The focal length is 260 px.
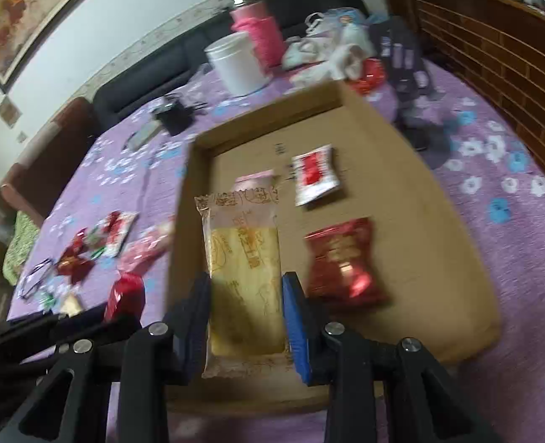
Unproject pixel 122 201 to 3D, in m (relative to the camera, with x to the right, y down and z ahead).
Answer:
(-0.240, -0.031, 0.365)

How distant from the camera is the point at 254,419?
0.14 meters

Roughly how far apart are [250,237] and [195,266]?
0.12 meters

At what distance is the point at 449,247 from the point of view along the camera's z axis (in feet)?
0.47

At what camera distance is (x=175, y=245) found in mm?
214

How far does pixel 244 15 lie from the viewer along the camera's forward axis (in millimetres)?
378

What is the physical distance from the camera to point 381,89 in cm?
28.1

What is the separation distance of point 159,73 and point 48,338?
158.1 centimetres

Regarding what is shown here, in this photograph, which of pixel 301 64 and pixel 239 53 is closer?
pixel 239 53

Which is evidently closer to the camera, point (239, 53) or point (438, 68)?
point (438, 68)

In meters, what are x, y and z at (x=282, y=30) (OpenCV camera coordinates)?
(0.084, -1.039, 1.134)

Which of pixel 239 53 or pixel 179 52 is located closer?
pixel 239 53

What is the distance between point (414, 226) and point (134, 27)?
189.1 centimetres

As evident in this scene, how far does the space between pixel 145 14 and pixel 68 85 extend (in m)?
0.87

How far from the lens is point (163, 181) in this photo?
344mm

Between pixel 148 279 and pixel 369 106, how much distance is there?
11.31 inches

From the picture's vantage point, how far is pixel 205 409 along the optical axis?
0.388ft

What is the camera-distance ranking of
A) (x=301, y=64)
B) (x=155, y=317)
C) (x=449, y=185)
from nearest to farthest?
1. (x=449, y=185)
2. (x=155, y=317)
3. (x=301, y=64)

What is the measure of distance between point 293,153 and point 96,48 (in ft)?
6.30

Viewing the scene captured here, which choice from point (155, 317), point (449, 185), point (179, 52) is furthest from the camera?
point (179, 52)

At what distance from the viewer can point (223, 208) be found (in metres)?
0.13

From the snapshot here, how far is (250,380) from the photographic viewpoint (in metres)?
0.15

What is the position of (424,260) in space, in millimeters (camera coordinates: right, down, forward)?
(108, 28, 158)
